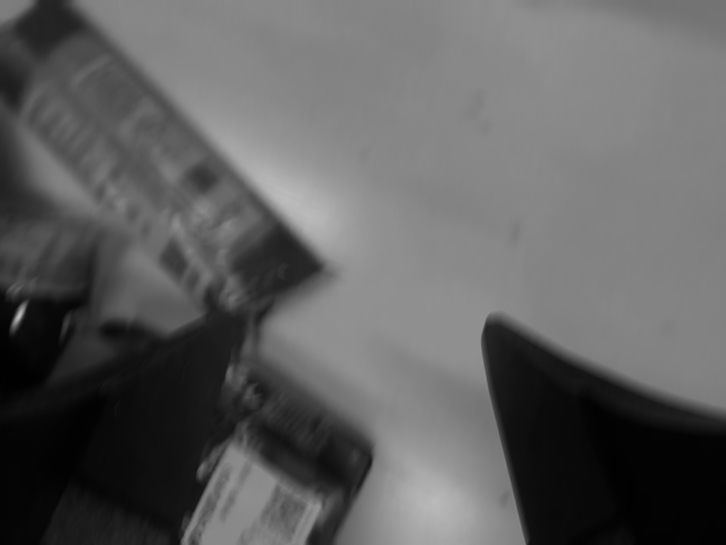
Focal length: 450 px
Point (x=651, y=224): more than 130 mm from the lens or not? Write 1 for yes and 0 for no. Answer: 1
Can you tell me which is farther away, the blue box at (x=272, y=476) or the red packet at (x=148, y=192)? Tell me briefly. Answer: The red packet lies farther out.
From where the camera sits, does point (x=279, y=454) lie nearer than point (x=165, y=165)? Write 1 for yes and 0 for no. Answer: 1
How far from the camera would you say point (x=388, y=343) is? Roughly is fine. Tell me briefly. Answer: I'd estimate 311 mm.
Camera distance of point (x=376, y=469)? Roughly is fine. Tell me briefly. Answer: Approximately 311 mm.
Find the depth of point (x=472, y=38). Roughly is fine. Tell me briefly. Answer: 310 mm from the camera.
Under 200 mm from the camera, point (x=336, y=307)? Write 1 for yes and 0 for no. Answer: 0
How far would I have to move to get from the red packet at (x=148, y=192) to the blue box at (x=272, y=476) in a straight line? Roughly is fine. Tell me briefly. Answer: Best guess: 201 mm.
